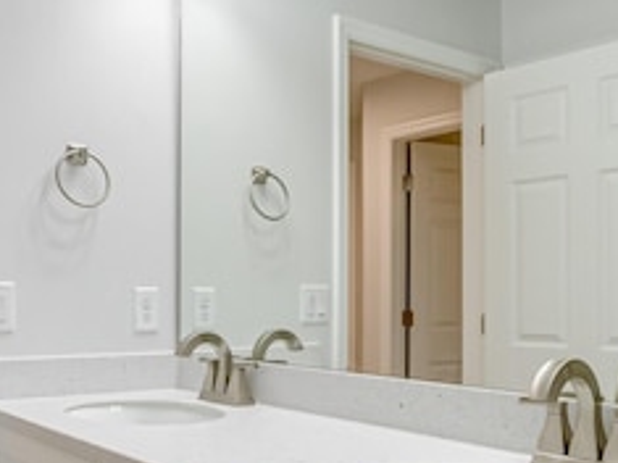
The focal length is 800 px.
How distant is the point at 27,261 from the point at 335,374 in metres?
0.77

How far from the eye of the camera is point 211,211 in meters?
2.09

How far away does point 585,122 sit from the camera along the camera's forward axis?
54.1 inches

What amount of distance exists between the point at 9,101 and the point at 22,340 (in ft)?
1.85

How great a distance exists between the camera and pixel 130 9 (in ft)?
6.85

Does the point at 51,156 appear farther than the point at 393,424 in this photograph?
Yes

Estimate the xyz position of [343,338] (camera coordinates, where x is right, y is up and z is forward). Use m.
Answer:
(0.07, -0.24, 1.77)

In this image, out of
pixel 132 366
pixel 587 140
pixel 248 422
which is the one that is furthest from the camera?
pixel 132 366

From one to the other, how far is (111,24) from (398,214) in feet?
3.00

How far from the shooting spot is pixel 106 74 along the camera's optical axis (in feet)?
6.65

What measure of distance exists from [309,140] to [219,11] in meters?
0.45

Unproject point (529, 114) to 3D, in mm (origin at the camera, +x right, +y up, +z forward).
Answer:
(373, 196, 1452)

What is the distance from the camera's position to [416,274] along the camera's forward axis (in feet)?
5.33

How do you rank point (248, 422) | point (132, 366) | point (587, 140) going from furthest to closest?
1. point (132, 366)
2. point (248, 422)
3. point (587, 140)

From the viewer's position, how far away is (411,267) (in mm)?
1638

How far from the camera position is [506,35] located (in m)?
1.49

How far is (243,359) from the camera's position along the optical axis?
1958 mm

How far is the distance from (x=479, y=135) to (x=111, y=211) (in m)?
0.95

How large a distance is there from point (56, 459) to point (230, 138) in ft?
3.15

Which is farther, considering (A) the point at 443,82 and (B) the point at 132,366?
(B) the point at 132,366

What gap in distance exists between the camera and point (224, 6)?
2.10 meters

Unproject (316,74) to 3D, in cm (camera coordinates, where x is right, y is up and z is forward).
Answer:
(1, 36, 191)

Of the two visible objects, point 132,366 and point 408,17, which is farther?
point 132,366
